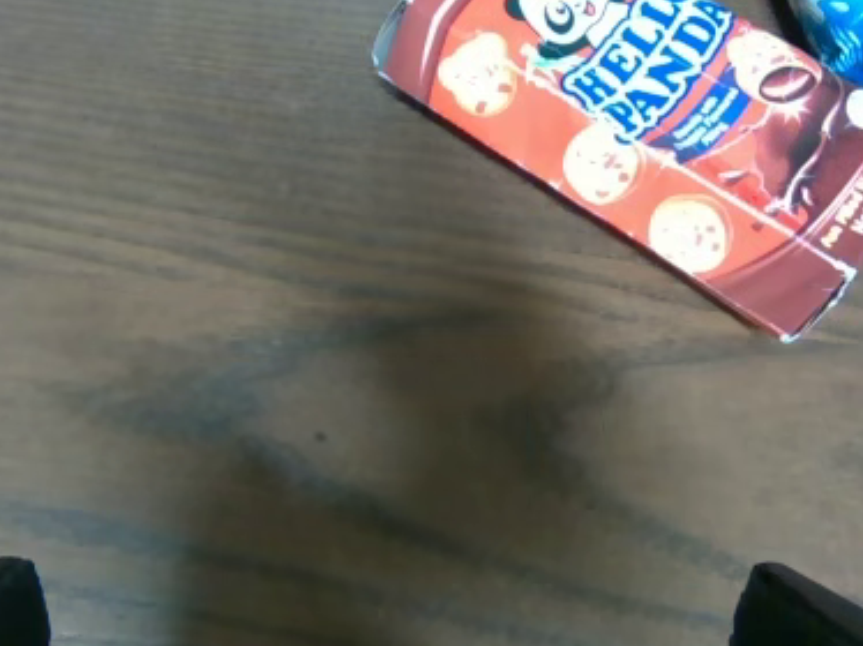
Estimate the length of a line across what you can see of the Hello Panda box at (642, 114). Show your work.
Physical size ≈ 6.7 cm
Opposite edges: (584, 208), (713, 1)
Apparent size = √((713 - 584)² + (208 - 1)²) = 244 px
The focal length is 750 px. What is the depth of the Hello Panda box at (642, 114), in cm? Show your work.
Depth = focal length × physical size / apparent size = 750 × 6.7 / 244 = 20.6 cm
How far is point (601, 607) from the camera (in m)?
0.190
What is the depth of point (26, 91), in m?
0.239
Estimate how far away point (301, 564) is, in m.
0.191
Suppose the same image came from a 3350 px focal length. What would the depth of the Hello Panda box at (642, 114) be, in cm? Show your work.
Depth = focal length × physical size / apparent size = 3350 × 6.7 / 244 = 92.0 cm
